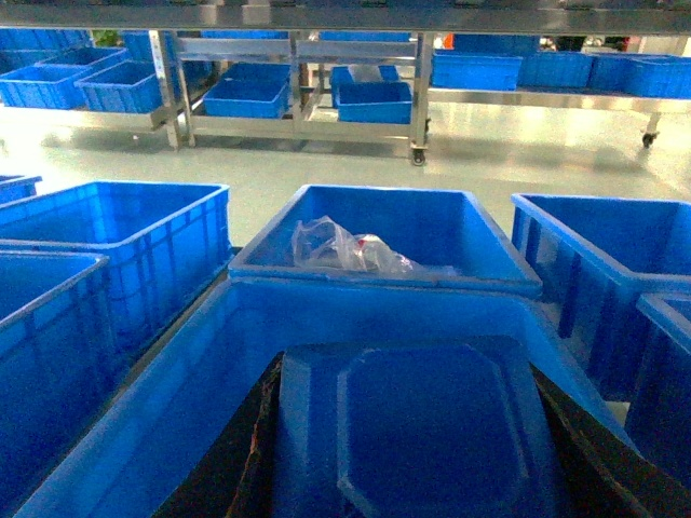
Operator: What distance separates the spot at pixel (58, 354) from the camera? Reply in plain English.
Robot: The spot at pixel (58, 354) is at a depth of 43.6 cm.
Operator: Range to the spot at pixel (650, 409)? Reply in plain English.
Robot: The distance between the camera and the spot at pixel (650, 409) comes out to 42.9 cm.
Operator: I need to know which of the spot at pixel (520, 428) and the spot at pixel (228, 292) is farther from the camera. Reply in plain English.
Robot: As for the spot at pixel (520, 428) and the spot at pixel (228, 292), the farther away is the spot at pixel (228, 292).
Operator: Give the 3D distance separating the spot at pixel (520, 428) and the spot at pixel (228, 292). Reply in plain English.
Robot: From the spot at pixel (520, 428) to the spot at pixel (228, 292) it is 40.5 cm.
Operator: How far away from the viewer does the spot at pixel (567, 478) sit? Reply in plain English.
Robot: The depth of the spot at pixel (567, 478) is 6.3 cm.
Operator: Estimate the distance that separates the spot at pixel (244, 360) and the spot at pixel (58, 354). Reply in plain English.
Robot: Measured in 3D, the distance from the spot at pixel (244, 360) to the spot at pixel (58, 354) is 18.4 cm.
